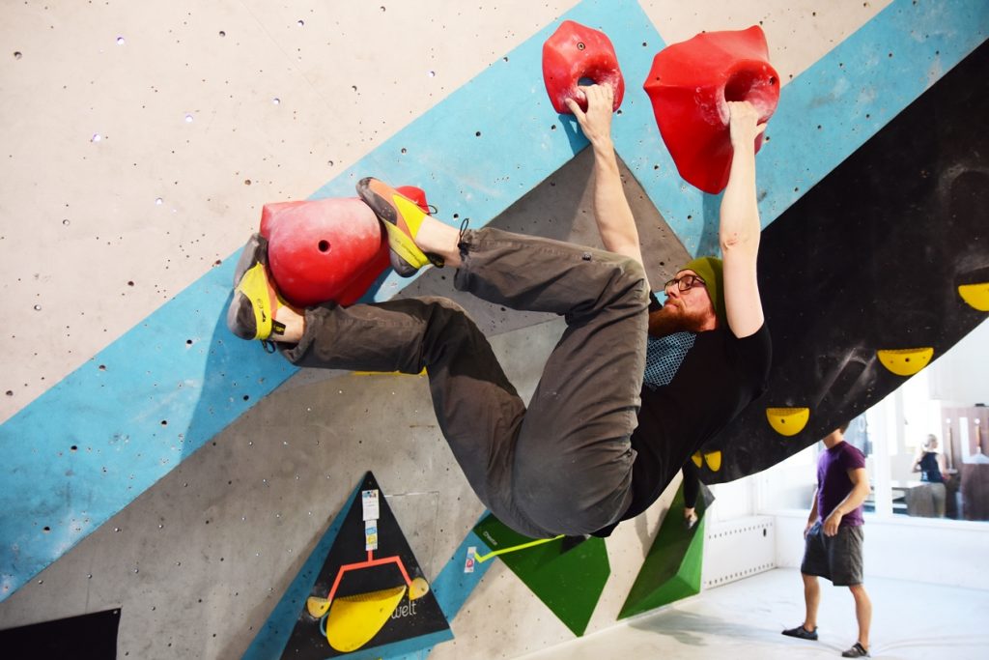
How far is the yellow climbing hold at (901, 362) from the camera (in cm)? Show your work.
Endpoints: (877, 357), (933, 354)
Real size: about 20.6 cm
Apparent size = sqrt((933 - 877)^2 + (357 - 354)^2) = 56 px
Focal length: about 680 px
Depth = focal length * real size / apparent size = 680 * 20.6 / 56 = 250.1 cm
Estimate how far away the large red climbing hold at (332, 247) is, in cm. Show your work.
Endpoints: (267, 254), (390, 254)
Real size: about 24.1 cm
Apparent size = 390 - 267 = 123 px
Depth = focal length * real size / apparent size = 680 * 24.1 / 123 = 133.2 cm
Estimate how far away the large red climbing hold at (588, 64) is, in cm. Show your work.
Endpoints: (569, 20), (569, 114)
Real size: about 24.5 cm
Apparent size = 114 - 20 = 94 px
Depth = focal length * real size / apparent size = 680 * 24.5 / 94 = 177.2 cm
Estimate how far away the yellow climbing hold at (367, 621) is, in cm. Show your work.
Endpoints: (330, 645), (405, 586)
Real size: about 34.4 cm
Apparent size = sqrt((405 - 330)^2 + (645 - 586)^2) = 95 px
Depth = focal length * real size / apparent size = 680 * 34.4 / 95 = 246.2 cm
